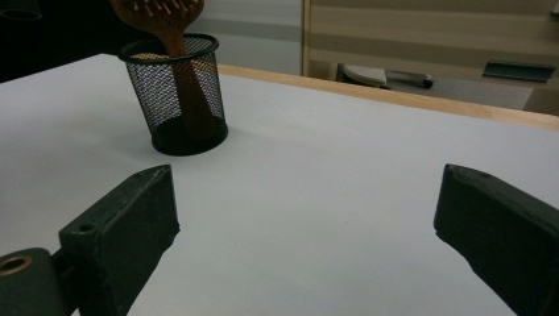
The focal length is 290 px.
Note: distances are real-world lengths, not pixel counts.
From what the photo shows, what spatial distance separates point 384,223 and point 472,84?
220.8 centimetres

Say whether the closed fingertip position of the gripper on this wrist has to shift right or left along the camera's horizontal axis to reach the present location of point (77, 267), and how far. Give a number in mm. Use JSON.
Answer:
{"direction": "left", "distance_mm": 50}

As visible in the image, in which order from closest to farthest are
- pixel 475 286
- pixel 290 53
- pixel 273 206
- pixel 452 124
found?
pixel 475 286 → pixel 273 206 → pixel 452 124 → pixel 290 53

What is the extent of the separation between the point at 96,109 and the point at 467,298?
439 mm

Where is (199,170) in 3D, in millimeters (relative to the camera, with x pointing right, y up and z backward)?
(-74, -12, -270)

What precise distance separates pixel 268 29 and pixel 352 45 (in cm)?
43.8

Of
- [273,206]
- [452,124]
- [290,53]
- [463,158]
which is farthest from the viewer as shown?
[290,53]

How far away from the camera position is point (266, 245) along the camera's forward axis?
0.198m

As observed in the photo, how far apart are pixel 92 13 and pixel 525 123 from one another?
4.272 ft

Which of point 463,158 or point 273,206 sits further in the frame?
point 463,158

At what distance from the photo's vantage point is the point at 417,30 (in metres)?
1.211

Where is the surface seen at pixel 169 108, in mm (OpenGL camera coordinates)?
(-100, 45, -261)

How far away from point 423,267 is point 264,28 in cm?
150.5

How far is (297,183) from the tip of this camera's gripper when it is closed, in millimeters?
139

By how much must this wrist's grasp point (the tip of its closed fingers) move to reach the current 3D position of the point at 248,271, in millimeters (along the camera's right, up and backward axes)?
(-28, -66, -69)

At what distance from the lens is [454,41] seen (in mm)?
1171

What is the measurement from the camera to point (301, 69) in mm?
1531

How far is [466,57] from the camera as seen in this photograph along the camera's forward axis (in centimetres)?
118.6

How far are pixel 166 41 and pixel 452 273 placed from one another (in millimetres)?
294

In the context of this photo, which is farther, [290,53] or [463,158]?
[290,53]

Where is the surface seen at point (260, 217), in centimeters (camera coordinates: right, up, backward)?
(-1.4, -4.6, -21.9)

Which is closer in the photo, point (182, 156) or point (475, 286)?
point (475, 286)

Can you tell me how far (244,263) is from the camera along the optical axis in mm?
187

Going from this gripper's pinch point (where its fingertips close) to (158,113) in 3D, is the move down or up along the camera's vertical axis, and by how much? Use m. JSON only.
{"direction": "up", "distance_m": 0.047}

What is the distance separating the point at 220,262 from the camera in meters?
0.188

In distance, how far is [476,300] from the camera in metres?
0.163

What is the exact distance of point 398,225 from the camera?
0.688ft
